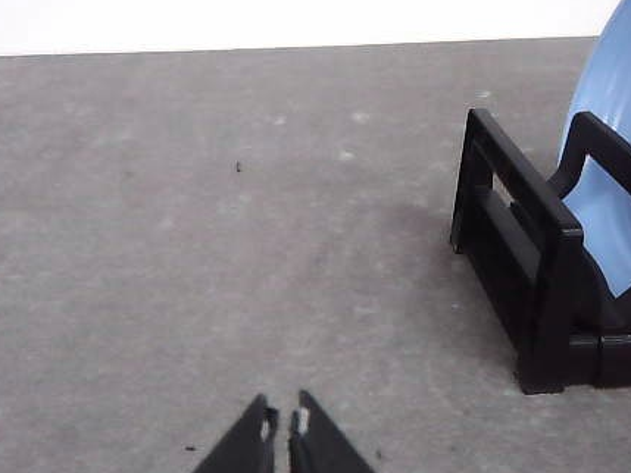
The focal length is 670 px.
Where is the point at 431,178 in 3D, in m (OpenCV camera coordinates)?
(0.078, -0.039, 0.453)

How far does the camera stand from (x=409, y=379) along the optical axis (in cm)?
29.1

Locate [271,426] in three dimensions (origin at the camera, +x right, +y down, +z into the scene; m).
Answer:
(-0.007, 0.031, 0.109)

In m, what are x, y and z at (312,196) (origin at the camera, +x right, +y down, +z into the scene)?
(-0.002, -0.026, 0.434)

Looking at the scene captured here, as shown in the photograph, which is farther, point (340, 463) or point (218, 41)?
point (218, 41)

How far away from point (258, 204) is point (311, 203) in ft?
0.11

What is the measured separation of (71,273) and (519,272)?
0.763 feet

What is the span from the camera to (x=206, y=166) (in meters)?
0.47

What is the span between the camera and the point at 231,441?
10.4 cm

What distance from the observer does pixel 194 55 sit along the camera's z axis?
0.70 metres

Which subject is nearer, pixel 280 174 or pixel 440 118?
pixel 280 174

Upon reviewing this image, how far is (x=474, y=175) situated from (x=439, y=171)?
110 mm

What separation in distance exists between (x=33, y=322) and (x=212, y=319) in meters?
0.09

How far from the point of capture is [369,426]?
26.8 centimetres

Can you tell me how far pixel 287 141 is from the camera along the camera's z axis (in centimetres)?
51.0

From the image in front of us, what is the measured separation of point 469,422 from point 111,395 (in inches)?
5.94

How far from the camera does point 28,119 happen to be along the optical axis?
0.56 metres

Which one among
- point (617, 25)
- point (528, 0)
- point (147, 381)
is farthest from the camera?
point (528, 0)

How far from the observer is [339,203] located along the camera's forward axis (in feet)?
1.40

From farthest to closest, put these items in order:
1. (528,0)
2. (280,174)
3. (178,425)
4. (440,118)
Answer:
1. (528,0)
2. (440,118)
3. (280,174)
4. (178,425)

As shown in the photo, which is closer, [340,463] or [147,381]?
[340,463]

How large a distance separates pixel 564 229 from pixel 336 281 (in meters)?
0.14

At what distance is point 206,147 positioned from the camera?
50.1 centimetres
